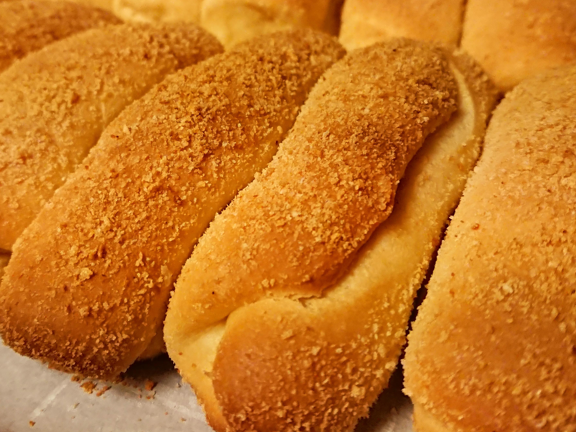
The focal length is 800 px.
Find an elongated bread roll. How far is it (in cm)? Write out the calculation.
Location: (148, 205)
Edge pixels: (26, 355), (293, 33)
Span in the image = sqrt((293 - 26)**2 + (355 - 33)**2) = 418 px
True span ~ 10.0 cm
Distance = focal length * true span / span in the image = 800 * 10.0 / 418 = 19.1 cm
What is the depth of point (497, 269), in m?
0.17
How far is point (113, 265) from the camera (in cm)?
18.5
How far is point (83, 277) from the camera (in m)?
0.18
